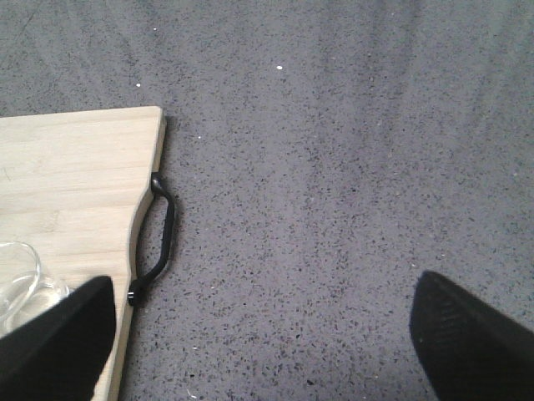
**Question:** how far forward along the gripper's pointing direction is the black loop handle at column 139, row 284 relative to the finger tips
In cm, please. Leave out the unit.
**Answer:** 14.3

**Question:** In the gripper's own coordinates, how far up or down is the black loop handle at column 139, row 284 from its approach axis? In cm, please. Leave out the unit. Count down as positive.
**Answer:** 8.6

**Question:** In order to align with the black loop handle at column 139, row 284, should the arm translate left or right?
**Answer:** left

